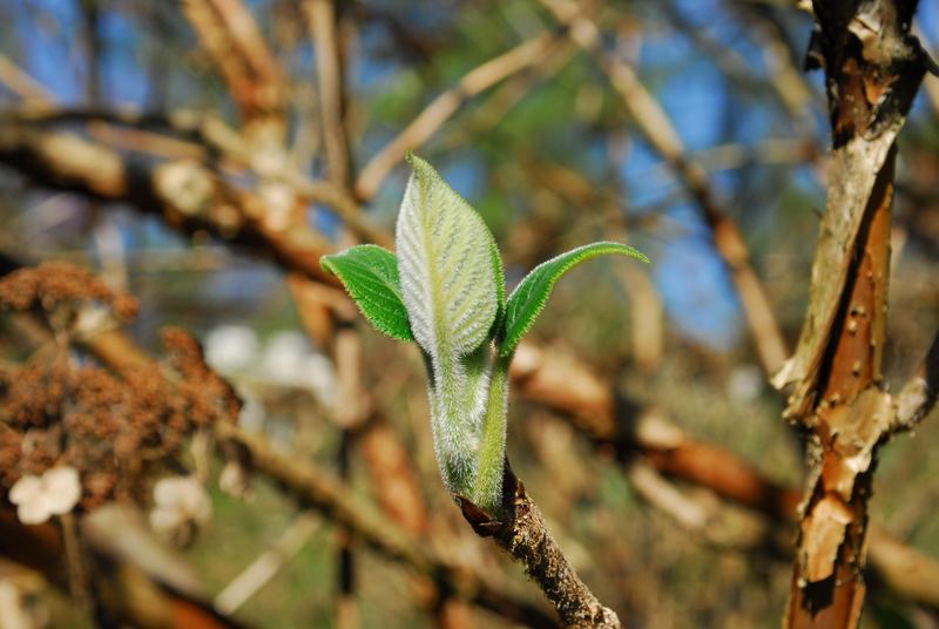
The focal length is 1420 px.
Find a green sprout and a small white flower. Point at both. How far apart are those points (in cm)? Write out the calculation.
Green sprout: pixel (454, 320), depth ≈ 23.1 cm
Small white flower: pixel (46, 494), depth ≈ 32.3 cm
Gap in the image plane ≈ 10.2 cm
Depth gap = 32.3 - 23.1 = 9.2 cm
Distance = sqrt(gap in the image plane^2 + depth gap^2) = sqrt(10.2^2 + 9.2^2) = 13.7 cm
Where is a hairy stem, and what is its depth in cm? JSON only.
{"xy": [493, 441], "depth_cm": 23.2}
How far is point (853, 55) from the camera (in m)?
0.266
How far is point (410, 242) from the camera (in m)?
0.231
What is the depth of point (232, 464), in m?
0.381
